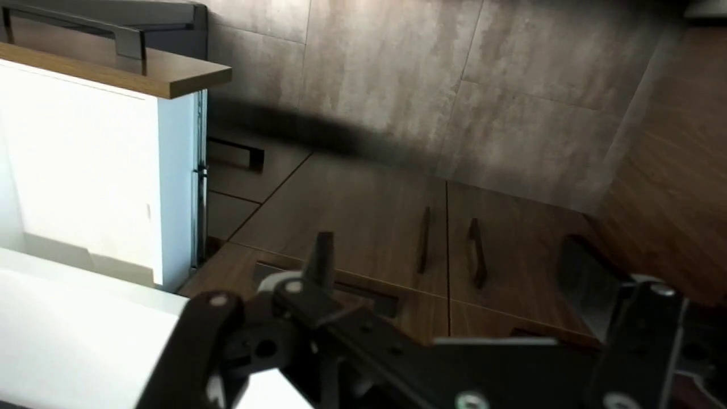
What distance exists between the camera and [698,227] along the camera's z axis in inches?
30.51

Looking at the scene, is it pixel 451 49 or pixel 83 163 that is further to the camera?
pixel 451 49

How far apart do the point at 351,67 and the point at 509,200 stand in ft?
1.887

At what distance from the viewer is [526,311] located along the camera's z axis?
684mm

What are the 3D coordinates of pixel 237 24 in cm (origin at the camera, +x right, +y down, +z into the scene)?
(-36.3, -51.4, 117.9)

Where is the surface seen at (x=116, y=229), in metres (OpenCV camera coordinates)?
(-0.380, 0.035, 0.637)

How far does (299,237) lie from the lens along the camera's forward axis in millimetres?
752

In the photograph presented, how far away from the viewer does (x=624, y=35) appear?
41.53 inches

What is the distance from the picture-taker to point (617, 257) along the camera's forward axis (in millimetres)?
1016

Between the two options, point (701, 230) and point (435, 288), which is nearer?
point (435, 288)

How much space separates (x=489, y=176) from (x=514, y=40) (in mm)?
384

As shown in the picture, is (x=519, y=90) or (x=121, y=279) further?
(x=519, y=90)

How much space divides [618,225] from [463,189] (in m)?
0.393

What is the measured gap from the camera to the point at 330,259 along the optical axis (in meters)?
0.138

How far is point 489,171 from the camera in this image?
1.251 metres

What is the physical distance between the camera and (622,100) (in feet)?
3.659

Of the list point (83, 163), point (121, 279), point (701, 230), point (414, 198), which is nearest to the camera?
point (83, 163)

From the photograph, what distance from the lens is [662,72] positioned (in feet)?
3.520

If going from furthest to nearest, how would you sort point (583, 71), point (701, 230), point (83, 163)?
point (583, 71)
point (701, 230)
point (83, 163)

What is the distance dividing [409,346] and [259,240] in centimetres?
66.6

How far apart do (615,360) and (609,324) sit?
52 mm

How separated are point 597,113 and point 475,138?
0.329 metres

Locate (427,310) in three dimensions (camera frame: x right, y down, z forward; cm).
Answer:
(9.5, 15.9, 63.6)
